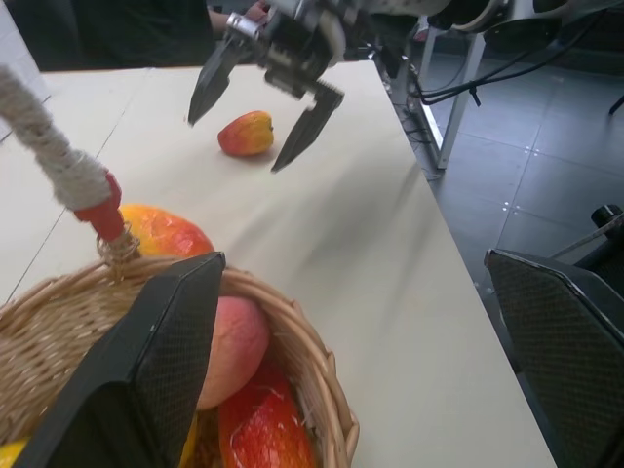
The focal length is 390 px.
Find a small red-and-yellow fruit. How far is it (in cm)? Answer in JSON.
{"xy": [246, 133], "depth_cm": 45.5}
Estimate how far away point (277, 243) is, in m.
0.36
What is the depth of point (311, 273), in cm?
33.8
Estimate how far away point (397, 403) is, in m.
0.26
